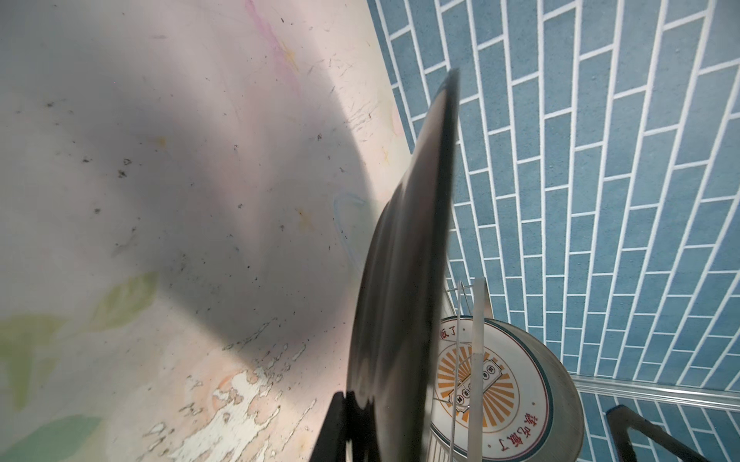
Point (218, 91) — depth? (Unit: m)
0.167 m

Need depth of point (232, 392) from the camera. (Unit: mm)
162 mm

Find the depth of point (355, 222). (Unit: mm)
298 mm

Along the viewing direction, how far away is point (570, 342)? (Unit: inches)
28.1 in

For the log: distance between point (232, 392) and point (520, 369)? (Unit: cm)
37.5 cm

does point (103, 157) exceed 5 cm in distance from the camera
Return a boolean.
true

